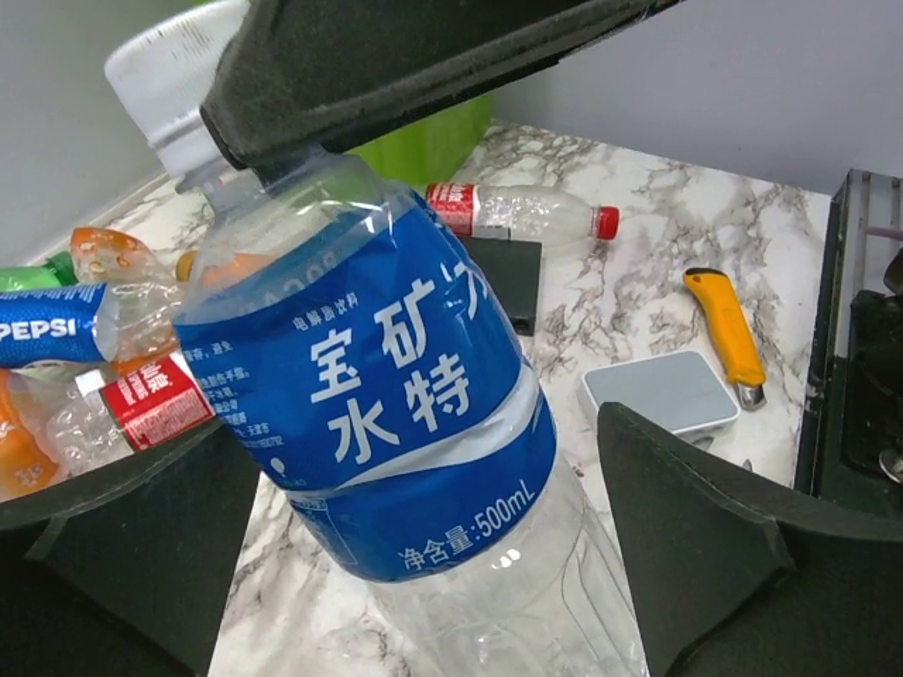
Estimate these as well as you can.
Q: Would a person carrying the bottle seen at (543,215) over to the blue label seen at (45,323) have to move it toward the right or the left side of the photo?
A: left
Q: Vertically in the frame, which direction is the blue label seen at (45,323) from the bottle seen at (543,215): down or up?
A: down
